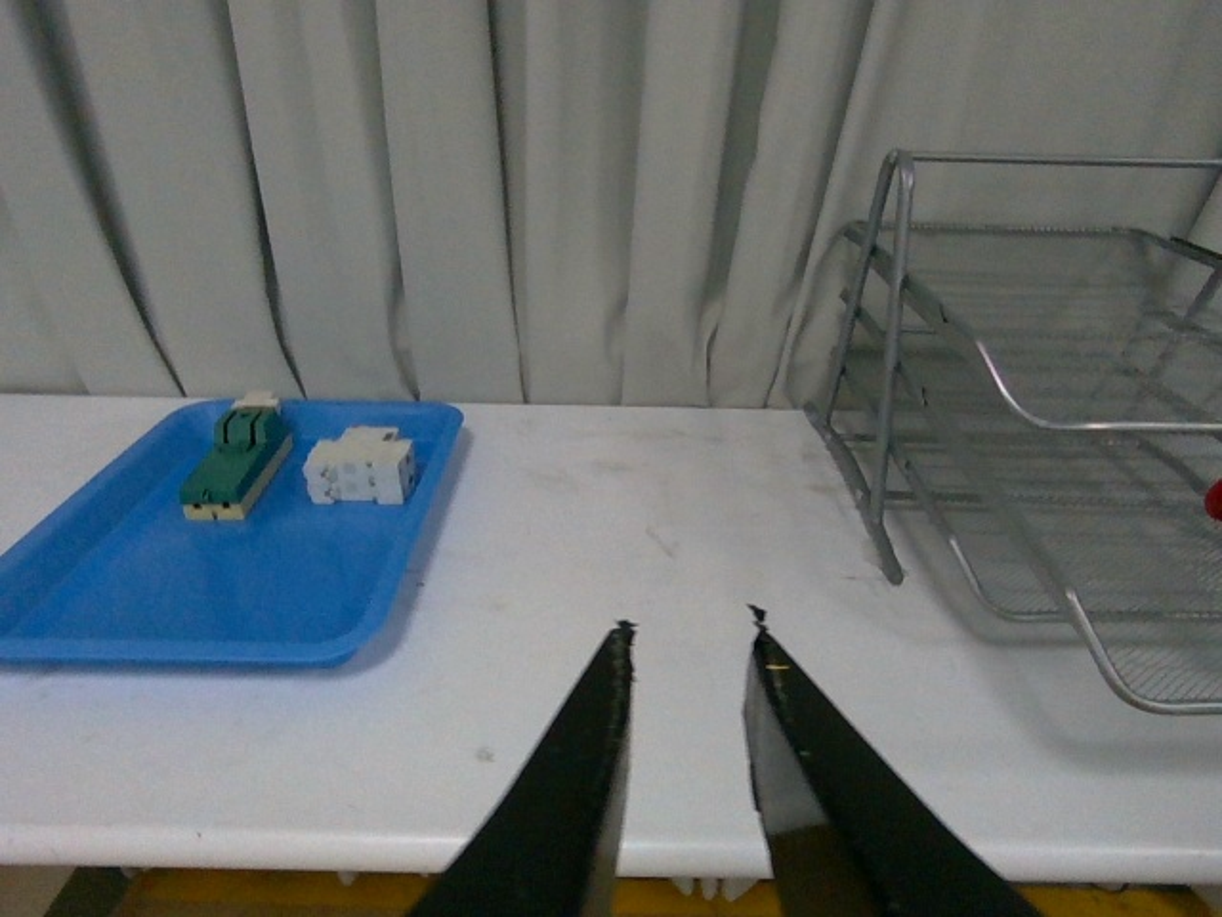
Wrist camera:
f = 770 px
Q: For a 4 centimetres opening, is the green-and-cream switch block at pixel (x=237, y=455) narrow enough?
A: no
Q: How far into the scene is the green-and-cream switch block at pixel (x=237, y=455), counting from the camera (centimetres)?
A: Close to 59.7 centimetres.
